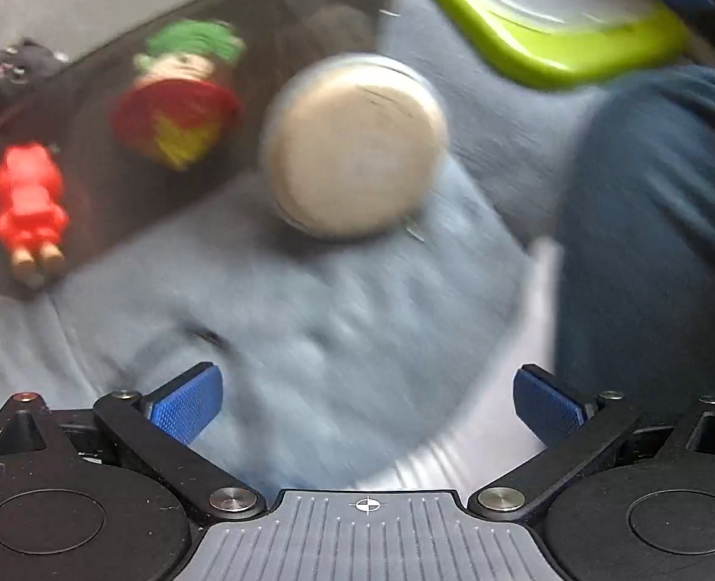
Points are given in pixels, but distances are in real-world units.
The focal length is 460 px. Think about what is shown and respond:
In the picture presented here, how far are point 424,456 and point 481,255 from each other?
0.118 meters

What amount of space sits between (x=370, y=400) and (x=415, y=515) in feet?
0.569

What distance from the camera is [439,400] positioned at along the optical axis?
0.238m

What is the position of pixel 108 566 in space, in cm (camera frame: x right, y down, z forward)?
(-3.4, 3.8, 4.6)

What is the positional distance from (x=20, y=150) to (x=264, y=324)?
149 millimetres

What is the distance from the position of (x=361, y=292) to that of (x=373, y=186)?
0.057 metres

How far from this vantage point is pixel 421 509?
0.063 metres

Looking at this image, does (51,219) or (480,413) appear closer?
(51,219)

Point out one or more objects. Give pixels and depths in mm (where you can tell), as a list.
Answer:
- round beige tin (354, 153): 208 mm
- black plush (16, 65)
- grey-blue blanket (305, 330): 237 mm

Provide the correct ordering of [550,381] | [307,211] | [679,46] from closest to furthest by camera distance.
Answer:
[550,381] < [307,211] < [679,46]

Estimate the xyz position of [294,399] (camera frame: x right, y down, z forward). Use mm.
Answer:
(-32, 56, 229)

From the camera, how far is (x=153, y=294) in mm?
227

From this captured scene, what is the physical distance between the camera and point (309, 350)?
235mm

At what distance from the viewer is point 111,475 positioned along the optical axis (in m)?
0.065

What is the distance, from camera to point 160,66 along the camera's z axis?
0.157 metres

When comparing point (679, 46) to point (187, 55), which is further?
point (679, 46)

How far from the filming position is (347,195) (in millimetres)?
223

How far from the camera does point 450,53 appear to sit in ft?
0.869
